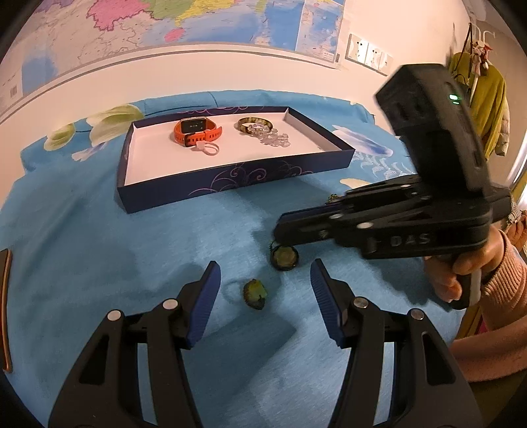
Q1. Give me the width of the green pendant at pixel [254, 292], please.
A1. 1.6 cm

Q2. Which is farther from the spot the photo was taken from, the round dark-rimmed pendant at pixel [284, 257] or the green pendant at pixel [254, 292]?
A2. The round dark-rimmed pendant

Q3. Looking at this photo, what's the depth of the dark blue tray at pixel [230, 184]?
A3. 20.2 cm

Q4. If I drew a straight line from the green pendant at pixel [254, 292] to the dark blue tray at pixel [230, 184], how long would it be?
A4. 11.5 cm

